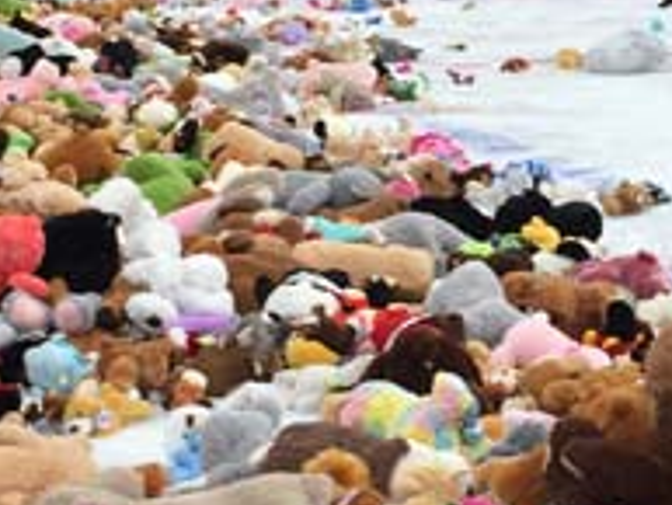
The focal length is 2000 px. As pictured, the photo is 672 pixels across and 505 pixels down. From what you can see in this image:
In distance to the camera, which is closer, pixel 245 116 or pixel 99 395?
pixel 99 395

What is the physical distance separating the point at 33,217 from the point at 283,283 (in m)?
0.85

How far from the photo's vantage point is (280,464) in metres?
3.67

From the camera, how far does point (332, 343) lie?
15.2 feet

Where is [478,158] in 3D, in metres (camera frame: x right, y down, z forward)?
(0.59, -0.39, 8.25)

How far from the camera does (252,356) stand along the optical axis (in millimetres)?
4697

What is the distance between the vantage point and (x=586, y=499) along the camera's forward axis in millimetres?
3314

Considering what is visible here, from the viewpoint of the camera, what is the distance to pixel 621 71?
429 inches

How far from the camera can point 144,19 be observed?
11.4 m

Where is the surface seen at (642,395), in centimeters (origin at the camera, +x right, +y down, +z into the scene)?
(53, 25, 347)

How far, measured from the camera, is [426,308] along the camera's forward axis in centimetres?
492

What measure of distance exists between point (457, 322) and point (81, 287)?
1203 millimetres

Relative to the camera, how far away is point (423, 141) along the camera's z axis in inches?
301

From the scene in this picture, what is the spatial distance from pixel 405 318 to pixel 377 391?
2.35ft

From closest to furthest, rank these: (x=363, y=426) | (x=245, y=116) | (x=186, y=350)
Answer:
(x=363, y=426), (x=186, y=350), (x=245, y=116)

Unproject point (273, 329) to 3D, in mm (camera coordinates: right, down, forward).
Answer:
(-149, 182, 4754)

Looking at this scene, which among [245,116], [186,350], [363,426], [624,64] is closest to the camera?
[363,426]

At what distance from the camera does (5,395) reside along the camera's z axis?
14.8 feet

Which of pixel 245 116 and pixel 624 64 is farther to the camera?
pixel 624 64

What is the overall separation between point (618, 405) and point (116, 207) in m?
2.46

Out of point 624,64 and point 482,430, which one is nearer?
point 482,430

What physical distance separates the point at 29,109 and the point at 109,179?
3.99 feet

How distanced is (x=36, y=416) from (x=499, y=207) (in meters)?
2.15
